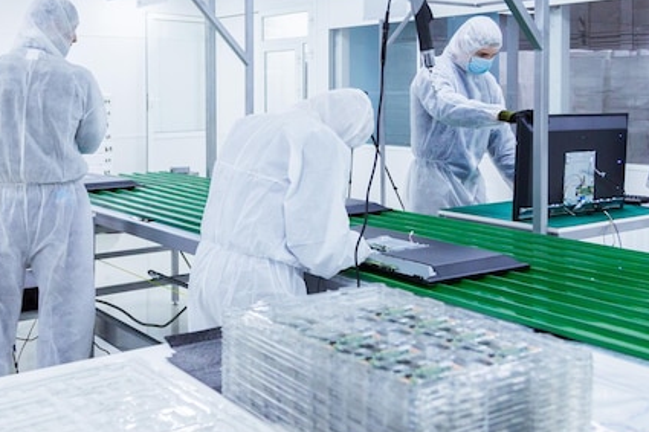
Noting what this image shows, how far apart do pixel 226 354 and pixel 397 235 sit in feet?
3.81

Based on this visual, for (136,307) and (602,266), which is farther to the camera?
(136,307)

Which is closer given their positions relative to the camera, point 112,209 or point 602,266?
point 602,266

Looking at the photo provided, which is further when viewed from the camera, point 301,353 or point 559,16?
point 559,16

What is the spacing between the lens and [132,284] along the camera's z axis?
3.89 m

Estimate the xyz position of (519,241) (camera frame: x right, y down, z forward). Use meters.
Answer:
(0.57, 0.07, 2.43)

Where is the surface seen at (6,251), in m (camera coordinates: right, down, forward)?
(-1.04, 0.12, 2.63)

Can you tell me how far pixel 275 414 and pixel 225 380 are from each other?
0.13 meters

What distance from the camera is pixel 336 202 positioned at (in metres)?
1.96

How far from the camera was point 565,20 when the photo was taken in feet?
20.0

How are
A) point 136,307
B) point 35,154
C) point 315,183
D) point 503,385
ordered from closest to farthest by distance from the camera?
point 503,385
point 315,183
point 35,154
point 136,307

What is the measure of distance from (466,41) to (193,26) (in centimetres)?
548

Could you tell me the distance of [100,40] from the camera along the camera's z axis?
795 centimetres

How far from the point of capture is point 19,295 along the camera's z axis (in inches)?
107

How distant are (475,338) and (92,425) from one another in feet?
1.67

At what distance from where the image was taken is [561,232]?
273cm

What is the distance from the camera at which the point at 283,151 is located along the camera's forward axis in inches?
81.6

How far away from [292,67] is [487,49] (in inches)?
200

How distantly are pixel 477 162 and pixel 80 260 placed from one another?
1.89m

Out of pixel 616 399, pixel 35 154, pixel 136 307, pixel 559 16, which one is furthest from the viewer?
pixel 559 16

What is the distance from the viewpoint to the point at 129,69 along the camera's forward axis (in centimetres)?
818

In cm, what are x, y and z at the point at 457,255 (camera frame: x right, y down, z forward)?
(32, 9, 200)

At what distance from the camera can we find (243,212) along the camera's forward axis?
6.92 feet
